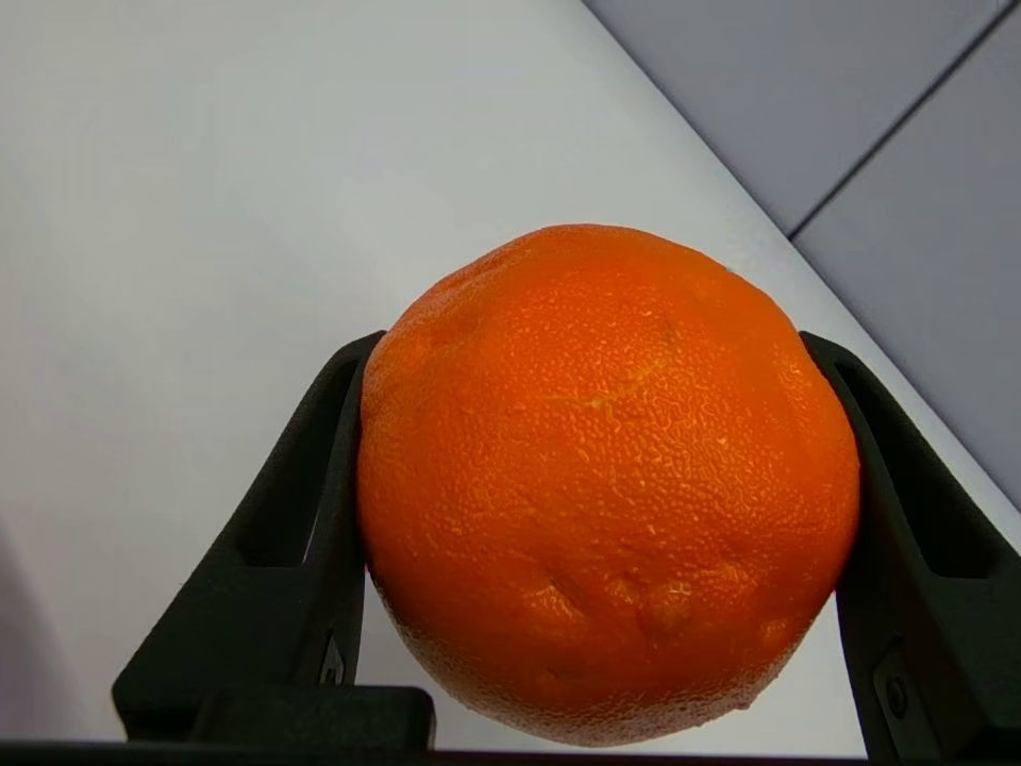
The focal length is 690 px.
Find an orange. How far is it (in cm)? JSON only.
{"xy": [609, 455], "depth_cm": 7.4}
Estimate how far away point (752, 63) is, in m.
0.307
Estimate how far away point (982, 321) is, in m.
0.271
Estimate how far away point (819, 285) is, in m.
0.313
